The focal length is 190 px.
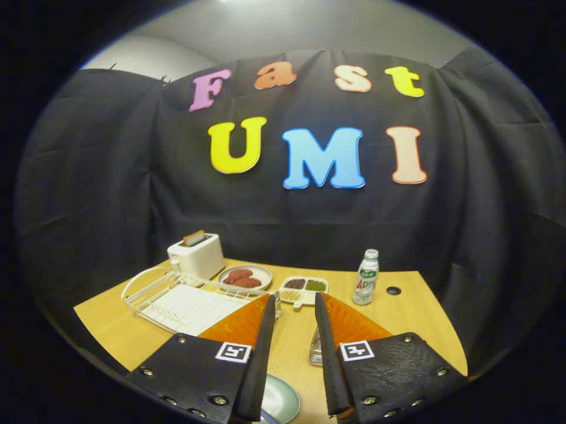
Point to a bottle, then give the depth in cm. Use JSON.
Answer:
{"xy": [367, 277], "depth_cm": 46.5}

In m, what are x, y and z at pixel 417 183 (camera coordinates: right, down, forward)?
(0.577, -0.151, 0.686)

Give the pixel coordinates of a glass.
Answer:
(316, 350)

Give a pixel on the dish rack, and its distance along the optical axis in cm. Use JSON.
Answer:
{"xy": [180, 300], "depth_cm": 48.4}

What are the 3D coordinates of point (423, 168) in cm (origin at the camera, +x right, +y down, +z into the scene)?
(60.5, -22.8, 66.5)

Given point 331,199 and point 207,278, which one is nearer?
point 207,278

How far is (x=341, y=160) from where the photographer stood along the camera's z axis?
764mm

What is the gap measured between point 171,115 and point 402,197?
135.9cm

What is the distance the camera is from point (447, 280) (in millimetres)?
616

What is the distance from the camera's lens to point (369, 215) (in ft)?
2.53

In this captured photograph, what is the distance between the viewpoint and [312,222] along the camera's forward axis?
0.84 m

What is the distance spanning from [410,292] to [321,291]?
12.78 inches

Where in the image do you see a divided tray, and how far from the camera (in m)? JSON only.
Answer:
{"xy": [304, 288], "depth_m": 0.596}

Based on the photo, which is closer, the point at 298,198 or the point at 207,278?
the point at 207,278

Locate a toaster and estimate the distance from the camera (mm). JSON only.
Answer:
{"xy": [198, 254], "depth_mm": 612}

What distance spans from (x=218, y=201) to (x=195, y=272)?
1.464ft

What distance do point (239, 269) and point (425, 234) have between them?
84.4 centimetres

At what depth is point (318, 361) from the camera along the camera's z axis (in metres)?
0.26

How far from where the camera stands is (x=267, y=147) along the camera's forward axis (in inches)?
32.53

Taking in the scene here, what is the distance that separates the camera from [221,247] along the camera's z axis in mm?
958

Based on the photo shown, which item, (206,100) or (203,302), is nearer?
(203,302)

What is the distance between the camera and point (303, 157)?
79.9 centimetres
